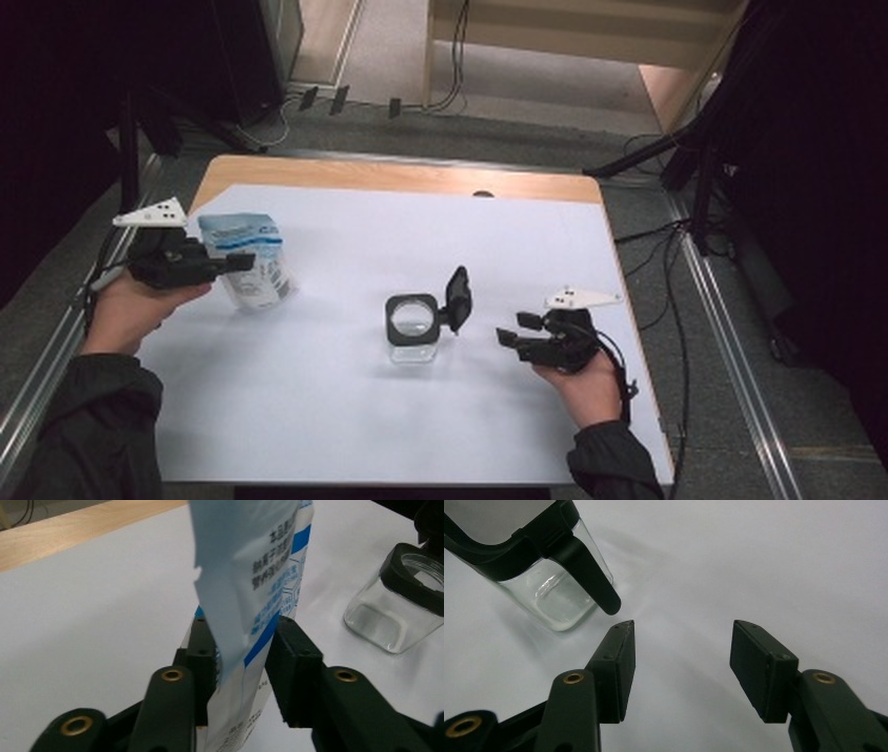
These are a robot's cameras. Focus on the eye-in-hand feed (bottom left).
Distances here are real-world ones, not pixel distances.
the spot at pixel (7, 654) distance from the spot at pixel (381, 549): 511mm
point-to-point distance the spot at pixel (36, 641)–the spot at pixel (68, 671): 41mm
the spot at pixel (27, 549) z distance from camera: 296mm
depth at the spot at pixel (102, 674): 203mm
